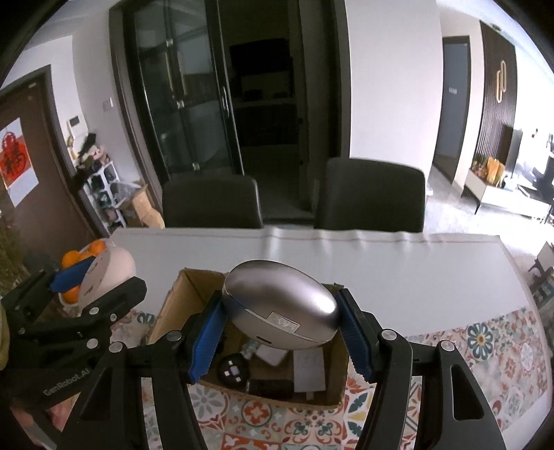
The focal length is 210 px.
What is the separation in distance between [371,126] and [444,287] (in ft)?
3.38

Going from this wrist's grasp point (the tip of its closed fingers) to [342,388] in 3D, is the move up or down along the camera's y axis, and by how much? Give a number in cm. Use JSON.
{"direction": "down", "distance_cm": 10.8}

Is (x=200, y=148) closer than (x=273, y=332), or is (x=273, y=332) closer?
(x=273, y=332)

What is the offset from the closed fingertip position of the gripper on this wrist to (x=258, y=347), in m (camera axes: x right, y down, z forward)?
(-0.037, 0.145, 0.193)

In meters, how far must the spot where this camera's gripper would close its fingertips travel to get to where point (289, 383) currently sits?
0.23

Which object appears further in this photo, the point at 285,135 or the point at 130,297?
the point at 285,135

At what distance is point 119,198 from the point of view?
55.02 inches

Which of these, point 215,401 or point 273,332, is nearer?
point 273,332

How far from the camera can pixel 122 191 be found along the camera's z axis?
1.38 meters

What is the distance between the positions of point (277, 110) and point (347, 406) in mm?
3141

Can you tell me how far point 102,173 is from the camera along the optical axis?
1.24 m

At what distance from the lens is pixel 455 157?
6.778 feet

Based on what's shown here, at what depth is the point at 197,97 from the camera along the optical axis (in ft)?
3.68

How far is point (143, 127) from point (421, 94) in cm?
194.1

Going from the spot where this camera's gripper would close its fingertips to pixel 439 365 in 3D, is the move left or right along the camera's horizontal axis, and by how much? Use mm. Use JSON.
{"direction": "right", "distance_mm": 58}

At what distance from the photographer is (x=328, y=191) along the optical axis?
0.69m

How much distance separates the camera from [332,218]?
28.07 inches

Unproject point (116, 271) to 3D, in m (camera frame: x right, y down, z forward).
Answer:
(-0.114, 0.023, 0.114)

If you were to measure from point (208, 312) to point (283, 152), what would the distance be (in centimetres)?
305.8

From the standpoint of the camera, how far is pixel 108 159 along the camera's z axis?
1.30 metres

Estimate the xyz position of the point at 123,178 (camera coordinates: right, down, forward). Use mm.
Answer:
(-1390, -532, 1466)

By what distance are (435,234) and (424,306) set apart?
0.26m

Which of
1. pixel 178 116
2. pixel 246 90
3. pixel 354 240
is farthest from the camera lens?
pixel 246 90

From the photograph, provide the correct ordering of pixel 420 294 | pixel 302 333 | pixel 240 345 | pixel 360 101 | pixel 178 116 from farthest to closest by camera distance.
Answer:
1. pixel 178 116
2. pixel 360 101
3. pixel 420 294
4. pixel 240 345
5. pixel 302 333

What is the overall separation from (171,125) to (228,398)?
5.407ft

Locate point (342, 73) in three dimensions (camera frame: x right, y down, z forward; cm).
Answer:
(33.2, -88.4, 86.0)

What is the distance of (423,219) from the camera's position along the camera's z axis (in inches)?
24.57
